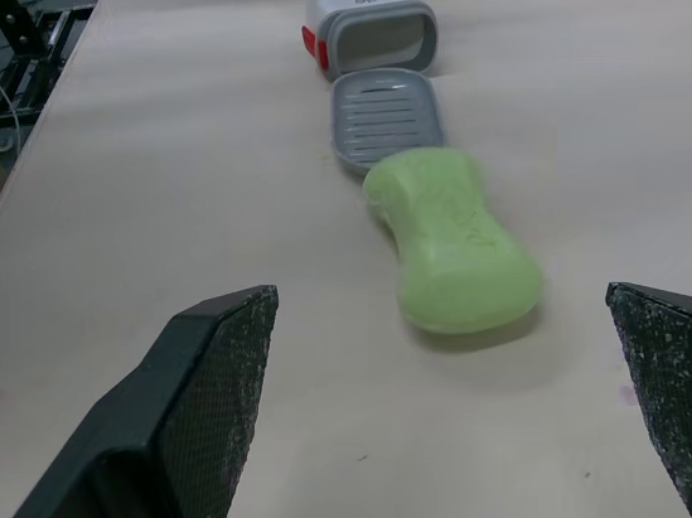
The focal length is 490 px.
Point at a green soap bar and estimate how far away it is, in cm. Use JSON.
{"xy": [469, 280], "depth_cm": 16.4}
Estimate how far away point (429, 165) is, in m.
0.201
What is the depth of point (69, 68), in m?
0.316
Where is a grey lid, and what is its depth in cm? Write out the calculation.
Location: (386, 116)
Endpoints: (332, 129), (435, 104)
Apparent size = √((435 - 332)² + (129 - 104)²) = 106 px
True size ≈ 5.9 cm
Distance from the camera = focal length · true size / apparent size = 490 · 5.9 / 106 = 27.3 cm
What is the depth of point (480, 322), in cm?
16.3
